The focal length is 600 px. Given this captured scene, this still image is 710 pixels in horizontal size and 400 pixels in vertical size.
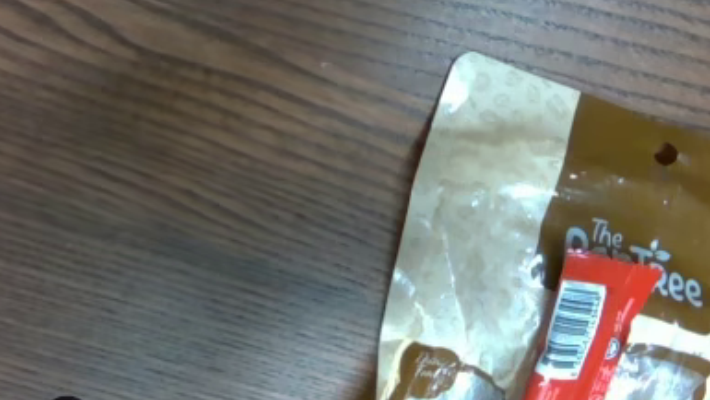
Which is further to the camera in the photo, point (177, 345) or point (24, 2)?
point (177, 345)

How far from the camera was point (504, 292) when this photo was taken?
0.197m

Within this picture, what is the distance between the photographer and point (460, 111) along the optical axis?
0.649ft

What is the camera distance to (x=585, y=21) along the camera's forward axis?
0.626ft

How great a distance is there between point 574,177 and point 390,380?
9.8 centimetres

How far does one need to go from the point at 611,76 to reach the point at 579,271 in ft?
0.223

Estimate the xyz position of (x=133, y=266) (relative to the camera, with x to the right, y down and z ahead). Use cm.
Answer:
(-7.7, 2.3, 21.5)

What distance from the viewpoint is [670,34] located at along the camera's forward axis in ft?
0.629

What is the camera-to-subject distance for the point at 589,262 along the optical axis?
178mm

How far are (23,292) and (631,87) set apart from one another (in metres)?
0.223

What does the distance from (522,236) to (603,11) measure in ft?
0.254

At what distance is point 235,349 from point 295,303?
3.0cm

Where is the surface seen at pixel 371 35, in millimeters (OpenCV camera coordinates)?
(6, -52, 193)

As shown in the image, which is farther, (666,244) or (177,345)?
(177,345)

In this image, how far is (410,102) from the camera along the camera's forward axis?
0.198m

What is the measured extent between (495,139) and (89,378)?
17.3cm

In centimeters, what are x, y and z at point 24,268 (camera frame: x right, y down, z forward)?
(-11.4, 2.4, 21.6)

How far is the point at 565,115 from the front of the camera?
197mm

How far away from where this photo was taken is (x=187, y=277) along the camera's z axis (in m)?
0.216

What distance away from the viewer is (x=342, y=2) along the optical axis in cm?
19.0
